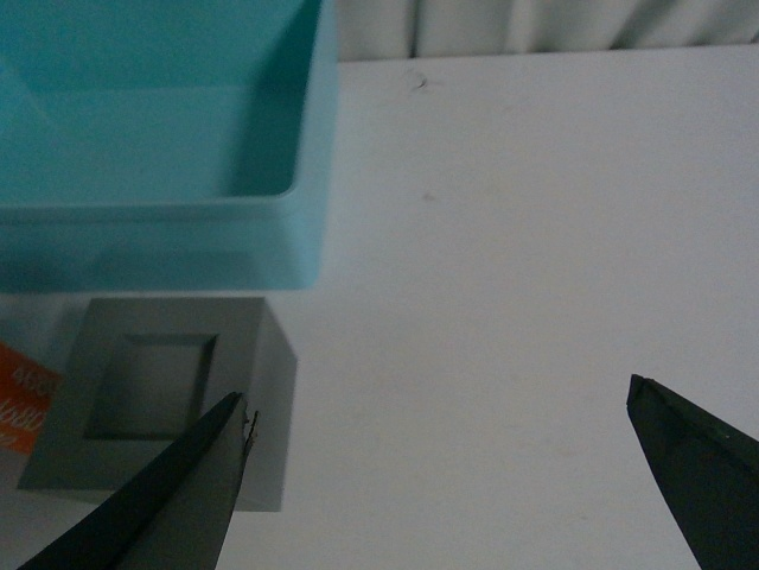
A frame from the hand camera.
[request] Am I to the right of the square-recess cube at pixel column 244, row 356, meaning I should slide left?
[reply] yes
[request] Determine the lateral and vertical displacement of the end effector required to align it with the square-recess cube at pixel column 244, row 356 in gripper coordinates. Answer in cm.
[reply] 7.1 to the left and 6.6 down
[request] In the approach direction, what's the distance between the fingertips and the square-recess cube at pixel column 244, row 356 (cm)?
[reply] 9.7
